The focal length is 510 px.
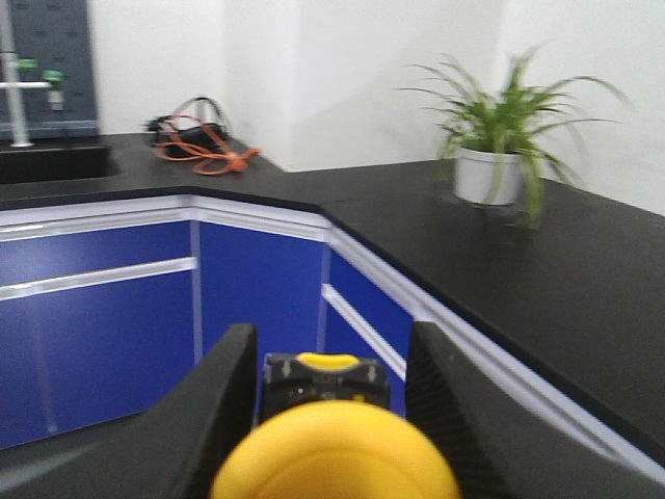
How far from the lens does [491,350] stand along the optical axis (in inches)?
29.40

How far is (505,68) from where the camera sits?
1.629m

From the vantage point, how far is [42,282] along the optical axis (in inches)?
49.22

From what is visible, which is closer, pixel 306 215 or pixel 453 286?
pixel 453 286

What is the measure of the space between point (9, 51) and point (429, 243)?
4.540ft

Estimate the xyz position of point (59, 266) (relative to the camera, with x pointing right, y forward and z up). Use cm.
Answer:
(-66.5, 125.7, -7.6)

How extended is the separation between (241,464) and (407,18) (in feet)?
5.075

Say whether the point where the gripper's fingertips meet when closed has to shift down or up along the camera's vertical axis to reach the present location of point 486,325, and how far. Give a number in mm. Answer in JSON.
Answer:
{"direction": "down", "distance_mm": 101}

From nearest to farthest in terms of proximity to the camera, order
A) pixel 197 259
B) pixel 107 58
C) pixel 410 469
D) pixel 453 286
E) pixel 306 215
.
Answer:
pixel 410 469 → pixel 453 286 → pixel 306 215 → pixel 197 259 → pixel 107 58

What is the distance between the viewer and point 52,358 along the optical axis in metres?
1.323

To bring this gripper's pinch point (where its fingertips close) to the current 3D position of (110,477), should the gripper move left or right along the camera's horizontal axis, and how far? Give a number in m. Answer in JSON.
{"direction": "left", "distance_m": 0.027}

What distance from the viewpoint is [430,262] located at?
36.77 inches

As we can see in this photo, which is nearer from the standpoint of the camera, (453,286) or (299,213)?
(453,286)

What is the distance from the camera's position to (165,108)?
6.140ft

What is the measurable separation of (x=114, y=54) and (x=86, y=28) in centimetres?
13.1

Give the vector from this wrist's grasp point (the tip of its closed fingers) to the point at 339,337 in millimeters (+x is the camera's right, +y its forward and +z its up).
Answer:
(12, 972, -187)

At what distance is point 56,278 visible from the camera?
1.261m

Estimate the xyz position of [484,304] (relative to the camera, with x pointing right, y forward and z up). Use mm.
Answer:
(233, 796, -106)

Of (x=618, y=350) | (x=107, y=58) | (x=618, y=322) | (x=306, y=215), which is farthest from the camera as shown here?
(x=107, y=58)

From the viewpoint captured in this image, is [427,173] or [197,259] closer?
[197,259]

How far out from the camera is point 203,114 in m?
1.906

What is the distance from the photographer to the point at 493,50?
64.41 inches

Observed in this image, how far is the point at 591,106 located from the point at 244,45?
1.049m

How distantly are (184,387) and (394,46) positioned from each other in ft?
4.930

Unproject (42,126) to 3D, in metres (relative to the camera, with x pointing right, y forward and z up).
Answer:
(-0.938, 1.666, 0.352)

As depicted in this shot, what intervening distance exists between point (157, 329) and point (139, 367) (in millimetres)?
123

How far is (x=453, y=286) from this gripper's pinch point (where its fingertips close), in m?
0.757
